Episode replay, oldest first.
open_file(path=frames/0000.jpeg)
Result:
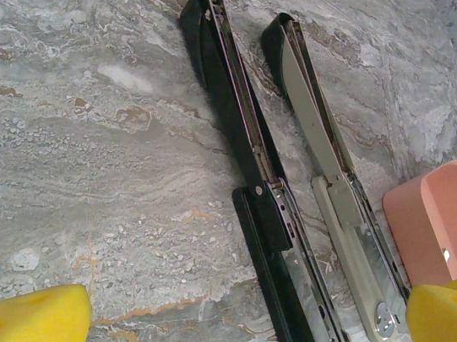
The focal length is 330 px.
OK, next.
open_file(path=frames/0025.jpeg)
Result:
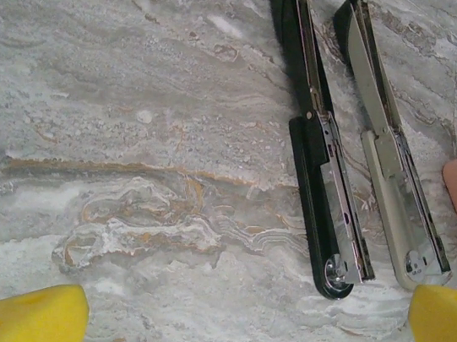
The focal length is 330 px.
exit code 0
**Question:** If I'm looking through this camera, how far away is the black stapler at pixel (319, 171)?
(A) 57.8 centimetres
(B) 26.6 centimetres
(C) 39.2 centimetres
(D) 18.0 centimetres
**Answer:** B

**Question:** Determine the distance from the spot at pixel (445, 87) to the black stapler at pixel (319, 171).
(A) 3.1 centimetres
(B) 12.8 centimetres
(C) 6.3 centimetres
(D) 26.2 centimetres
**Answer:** D

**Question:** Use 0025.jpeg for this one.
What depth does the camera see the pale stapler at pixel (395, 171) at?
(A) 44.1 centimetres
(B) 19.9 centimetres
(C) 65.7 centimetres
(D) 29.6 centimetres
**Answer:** D

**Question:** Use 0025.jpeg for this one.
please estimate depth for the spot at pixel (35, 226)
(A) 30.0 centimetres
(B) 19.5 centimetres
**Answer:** B

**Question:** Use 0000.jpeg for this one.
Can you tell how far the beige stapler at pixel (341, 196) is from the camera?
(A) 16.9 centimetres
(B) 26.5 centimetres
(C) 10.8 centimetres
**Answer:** B

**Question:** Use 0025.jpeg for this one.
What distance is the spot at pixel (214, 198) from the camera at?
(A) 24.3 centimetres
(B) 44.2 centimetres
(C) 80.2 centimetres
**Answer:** A

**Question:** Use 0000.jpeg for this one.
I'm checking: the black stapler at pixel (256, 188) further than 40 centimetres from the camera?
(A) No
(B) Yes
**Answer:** A

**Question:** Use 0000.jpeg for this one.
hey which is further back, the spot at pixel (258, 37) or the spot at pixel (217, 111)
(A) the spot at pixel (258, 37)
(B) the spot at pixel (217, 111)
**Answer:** A

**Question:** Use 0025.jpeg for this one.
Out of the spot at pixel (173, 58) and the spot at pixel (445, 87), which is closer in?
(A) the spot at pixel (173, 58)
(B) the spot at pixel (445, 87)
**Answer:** A

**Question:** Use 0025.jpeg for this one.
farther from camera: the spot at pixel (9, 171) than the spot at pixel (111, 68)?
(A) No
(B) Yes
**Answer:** A

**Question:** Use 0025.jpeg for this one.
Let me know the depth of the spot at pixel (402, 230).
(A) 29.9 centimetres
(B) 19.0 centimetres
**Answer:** A

